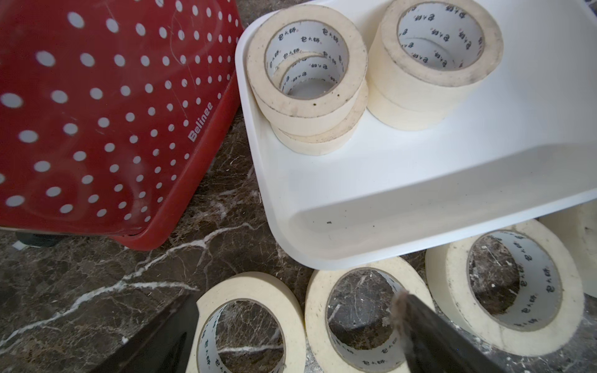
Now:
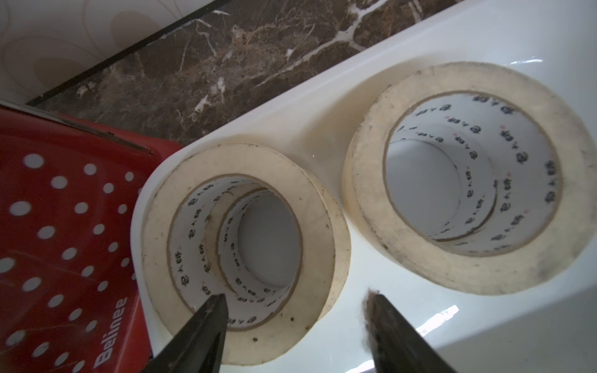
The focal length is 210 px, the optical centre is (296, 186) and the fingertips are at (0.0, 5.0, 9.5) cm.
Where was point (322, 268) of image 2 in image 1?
[359, 71]
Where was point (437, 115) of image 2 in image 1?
[426, 25]
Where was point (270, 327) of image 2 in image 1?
[324, 98]
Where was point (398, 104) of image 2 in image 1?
[407, 2]
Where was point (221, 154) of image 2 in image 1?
[305, 9]
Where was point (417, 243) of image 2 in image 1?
[411, 62]
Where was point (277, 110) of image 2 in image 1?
out of view
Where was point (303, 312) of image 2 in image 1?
[345, 92]
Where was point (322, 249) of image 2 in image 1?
[360, 62]
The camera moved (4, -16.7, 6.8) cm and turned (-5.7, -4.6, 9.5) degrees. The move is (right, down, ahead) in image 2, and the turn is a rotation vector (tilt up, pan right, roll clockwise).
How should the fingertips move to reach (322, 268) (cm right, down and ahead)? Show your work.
Match in image 1: (359, 71)
Lens distortion: small
Without the rotation = (359, 71) rotated by (5.7, 4.6, -9.5) degrees = (359, 27)
Parallax in y = 27 − 268 = -241 px
Pixels from centre = 27 − 186 = -159 px
Depth = (focal length × move down − pixels from centre × move ahead) / parallax = (210 × (-16.7) − (-159) × 6.8) / (-241) = (-3507 − (-1081.2)) / (-241) = -2425.8 / (-241) = 10.1 cm
Right of the camera ≈ 1.3 cm
Down from the camera ≈ 3.7 cm
From the fingertips = (right, down, depth) − fingertips = (1.3, 3.7, 10.1) − (0.0, 5.0, 9.5) = (1.3, -1.3, 0.6) cm
Between the fingers? maybe
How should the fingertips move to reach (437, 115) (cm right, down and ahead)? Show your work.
Match in image 1: (426, 25)
Lens distortion: small, but non-square pixels can throw off triangulation
Depth ≈ 13.1 cm
Right of the camera ≈ 8.9 cm
Down from the camera ≈ -4.1 cm
From the fingertips = (right, down, depth) − fingertips = (8.9, -4.1, 13.1) − (0.0, 5.0, 9.5) = (8.9, -9.1, 3.6) cm
Between the fingers? no
